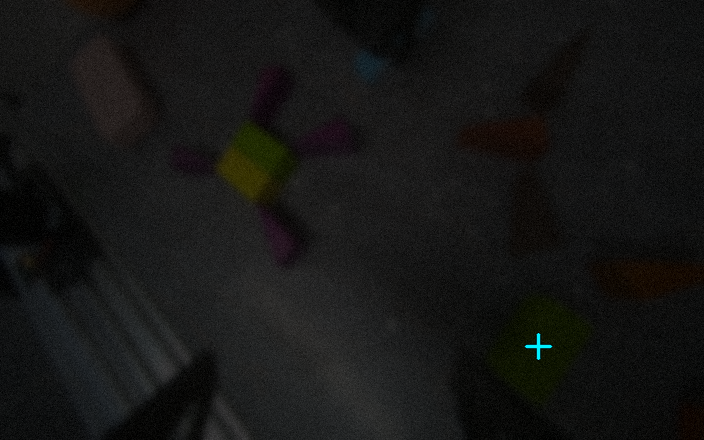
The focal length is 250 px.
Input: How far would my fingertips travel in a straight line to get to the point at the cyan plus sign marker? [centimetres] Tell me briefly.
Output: 15.1 centimetres from the fingertips.
